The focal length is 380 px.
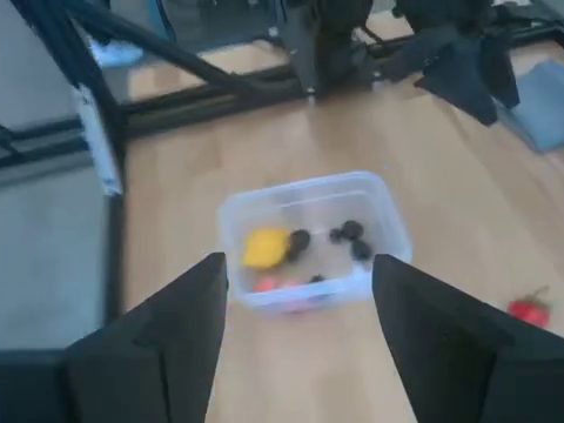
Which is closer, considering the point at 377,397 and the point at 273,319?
the point at 377,397

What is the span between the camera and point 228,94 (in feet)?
2.000

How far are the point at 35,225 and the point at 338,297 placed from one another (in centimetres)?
42.1

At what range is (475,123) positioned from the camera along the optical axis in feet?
1.770

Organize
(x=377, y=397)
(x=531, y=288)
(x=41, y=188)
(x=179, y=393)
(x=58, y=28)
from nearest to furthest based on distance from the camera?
(x=179, y=393) → (x=377, y=397) → (x=531, y=288) → (x=58, y=28) → (x=41, y=188)

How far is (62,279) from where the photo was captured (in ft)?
1.511

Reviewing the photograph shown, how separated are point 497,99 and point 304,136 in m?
0.258

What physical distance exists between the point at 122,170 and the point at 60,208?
0.100 meters

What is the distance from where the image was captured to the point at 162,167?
1.814ft

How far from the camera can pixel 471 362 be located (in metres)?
0.065

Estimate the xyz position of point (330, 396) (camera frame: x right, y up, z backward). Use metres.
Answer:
(0.046, -0.175, -0.360)

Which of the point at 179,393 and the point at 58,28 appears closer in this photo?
the point at 179,393

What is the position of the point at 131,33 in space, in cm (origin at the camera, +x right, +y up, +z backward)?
(-19.8, 23.4, -49.1)

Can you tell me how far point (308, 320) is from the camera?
1.324ft

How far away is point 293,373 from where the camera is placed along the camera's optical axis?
375mm

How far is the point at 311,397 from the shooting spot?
1.185 ft

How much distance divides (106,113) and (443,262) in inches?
19.79
